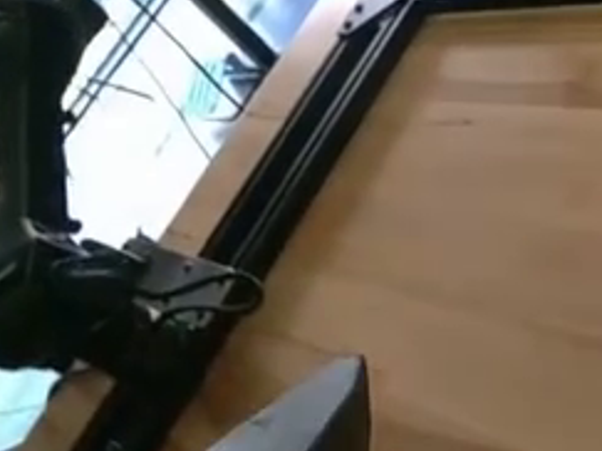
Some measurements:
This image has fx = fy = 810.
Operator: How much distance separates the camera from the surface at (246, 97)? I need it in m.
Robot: 2.855
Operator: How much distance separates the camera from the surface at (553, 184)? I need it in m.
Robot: 0.495
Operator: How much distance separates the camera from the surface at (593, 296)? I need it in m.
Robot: 0.426
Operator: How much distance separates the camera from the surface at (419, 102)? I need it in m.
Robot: 0.641
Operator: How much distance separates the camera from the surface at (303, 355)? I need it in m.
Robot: 0.565
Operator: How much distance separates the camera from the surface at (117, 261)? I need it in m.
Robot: 0.655
